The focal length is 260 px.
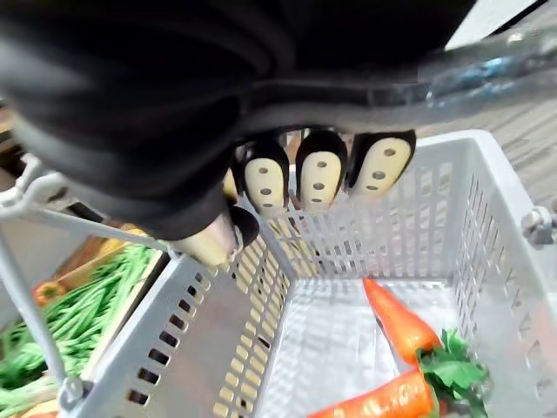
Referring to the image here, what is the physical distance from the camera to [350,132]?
7.3 centimetres

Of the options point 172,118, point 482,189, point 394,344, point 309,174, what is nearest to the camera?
point 172,118

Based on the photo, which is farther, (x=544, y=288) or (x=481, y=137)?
(x=481, y=137)

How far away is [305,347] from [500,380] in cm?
19.9

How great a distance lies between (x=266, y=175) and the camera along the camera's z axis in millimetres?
87

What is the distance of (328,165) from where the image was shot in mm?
83

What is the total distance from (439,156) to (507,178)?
0.215 ft

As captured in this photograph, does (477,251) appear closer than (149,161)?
No

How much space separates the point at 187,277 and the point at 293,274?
186 millimetres

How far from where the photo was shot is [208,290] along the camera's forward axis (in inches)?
9.71

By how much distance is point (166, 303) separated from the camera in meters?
0.212

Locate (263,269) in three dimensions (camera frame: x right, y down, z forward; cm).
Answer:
(-1.0, 6.4, 33.2)

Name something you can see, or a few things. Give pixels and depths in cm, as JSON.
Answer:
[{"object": "handle", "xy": [493, 58], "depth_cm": 5.4}]

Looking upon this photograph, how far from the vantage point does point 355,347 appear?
0.289 m

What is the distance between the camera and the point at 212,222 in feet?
0.280

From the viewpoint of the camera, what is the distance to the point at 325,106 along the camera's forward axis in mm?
64

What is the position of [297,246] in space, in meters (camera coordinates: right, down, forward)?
(0.034, 0.035, 0.344)
